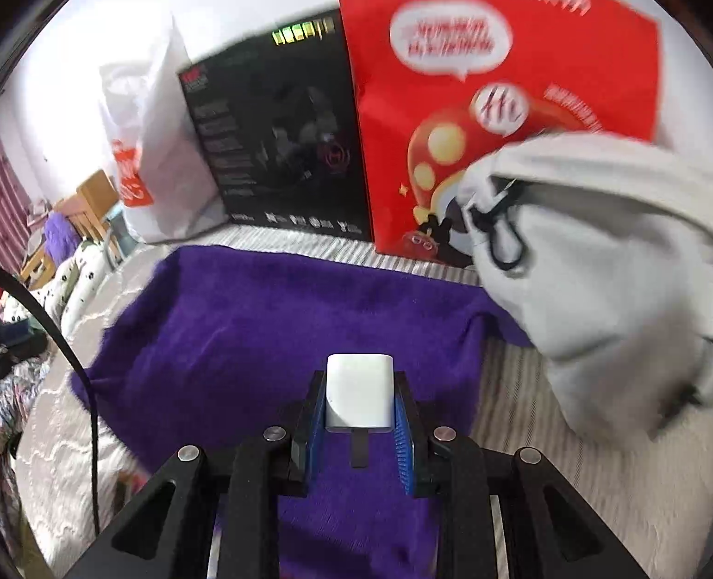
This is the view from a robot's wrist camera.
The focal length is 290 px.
Estimate the distance that separates pixel 334,410 and pixel 573,434. Measure in cm.
=> Roughly 17.9 cm.
Estimate the camera's range to pixel 522,458. Measure in cm.
=> Roughly 5.7 cm.
Which one's nearer, pixel 573,434 or pixel 523,229?
=> Pretty sure it's pixel 523,229.
Estimate the distance between the camera and pixel 334,410. Measure in cm.
=> Around 9.6 cm.
Farther one, pixel 322,76 or pixel 246,183?
=> Pixel 246,183 is more distant.
What's the camera's distance to pixel 253,258 (cm)?
=> Looks like 25.5 cm.
distance pixel 253,258 and pixel 246,183
Measure in cm.
=> 11.3 cm
